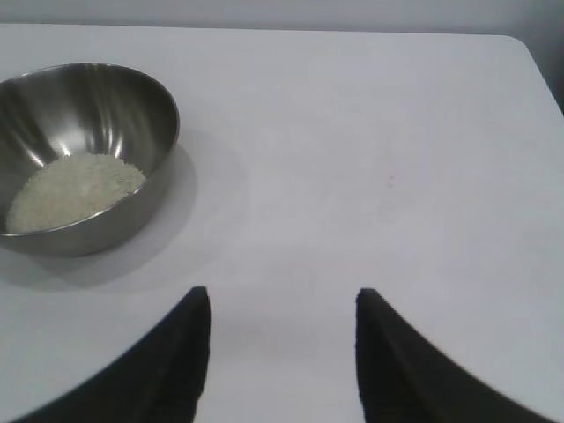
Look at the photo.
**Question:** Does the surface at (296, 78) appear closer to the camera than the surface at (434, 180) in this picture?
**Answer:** no

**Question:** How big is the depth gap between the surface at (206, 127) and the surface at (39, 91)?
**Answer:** about 77 millimetres

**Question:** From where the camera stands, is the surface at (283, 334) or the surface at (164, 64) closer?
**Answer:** the surface at (283, 334)

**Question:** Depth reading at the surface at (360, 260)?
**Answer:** about 380 millimetres

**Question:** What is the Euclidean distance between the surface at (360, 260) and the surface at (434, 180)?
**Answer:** about 121 millimetres

